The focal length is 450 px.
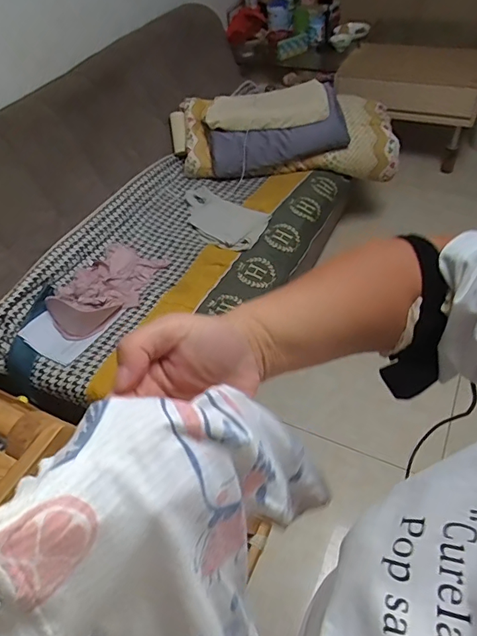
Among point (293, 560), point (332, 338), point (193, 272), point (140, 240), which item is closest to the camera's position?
point (332, 338)

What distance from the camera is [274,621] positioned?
123.1 centimetres

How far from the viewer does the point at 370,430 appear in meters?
1.583

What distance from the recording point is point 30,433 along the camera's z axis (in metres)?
0.390

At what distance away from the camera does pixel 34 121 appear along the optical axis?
5.343 feet

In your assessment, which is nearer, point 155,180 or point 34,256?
point 34,256

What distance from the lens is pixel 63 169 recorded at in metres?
1.671

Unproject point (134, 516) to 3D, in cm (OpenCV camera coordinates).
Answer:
(-4.7, 9.0, 20.7)

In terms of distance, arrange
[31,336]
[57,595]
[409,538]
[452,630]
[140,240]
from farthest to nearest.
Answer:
[140,240] > [31,336] > [409,538] > [452,630] > [57,595]

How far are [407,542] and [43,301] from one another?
1.500 m

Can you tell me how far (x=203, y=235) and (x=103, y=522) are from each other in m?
1.696

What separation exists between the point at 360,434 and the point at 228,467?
1.457 meters

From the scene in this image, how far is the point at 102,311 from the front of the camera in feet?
4.935

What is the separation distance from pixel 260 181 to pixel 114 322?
1.085 m

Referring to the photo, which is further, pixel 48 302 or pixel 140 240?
pixel 140 240

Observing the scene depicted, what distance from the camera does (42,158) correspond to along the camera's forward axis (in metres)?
1.621

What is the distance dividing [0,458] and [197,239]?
151.1cm

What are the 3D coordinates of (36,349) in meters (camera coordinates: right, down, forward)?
(-0.639, 0.099, 1.432)

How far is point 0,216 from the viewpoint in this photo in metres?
1.505

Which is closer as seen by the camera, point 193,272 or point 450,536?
point 450,536

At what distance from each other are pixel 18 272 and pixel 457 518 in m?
1.563

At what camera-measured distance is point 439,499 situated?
0.822ft

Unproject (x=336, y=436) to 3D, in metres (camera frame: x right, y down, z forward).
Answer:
(0.350, 0.423, 1.612)
